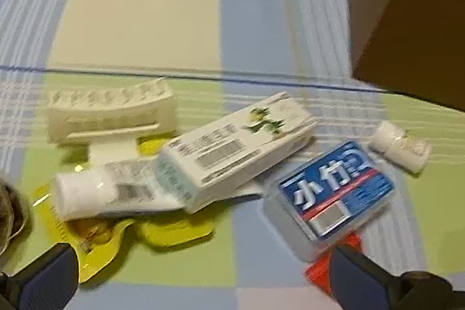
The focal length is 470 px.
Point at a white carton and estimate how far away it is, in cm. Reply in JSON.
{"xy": [207, 162], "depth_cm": 28.5}
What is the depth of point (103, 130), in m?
0.309
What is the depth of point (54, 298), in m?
0.117
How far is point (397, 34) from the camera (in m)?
0.359
